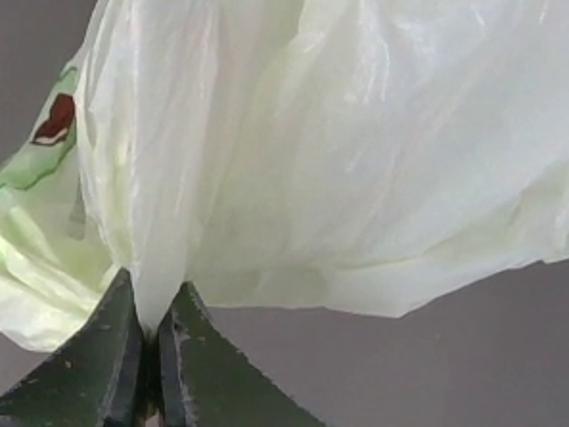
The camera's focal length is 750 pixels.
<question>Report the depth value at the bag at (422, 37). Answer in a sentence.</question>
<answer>It's about 19.8cm away.</answer>
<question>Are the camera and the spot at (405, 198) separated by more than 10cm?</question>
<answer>Yes.</answer>
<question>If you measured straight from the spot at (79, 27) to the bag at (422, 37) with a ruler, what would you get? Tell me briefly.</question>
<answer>approx 20.1cm</answer>
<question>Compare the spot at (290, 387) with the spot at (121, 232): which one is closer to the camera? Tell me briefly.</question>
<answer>The spot at (121, 232), I think.</answer>
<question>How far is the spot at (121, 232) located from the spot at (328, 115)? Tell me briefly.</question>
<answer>Looks like 6.8cm.</answer>
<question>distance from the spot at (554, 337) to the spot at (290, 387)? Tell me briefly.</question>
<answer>approx 11.5cm</answer>
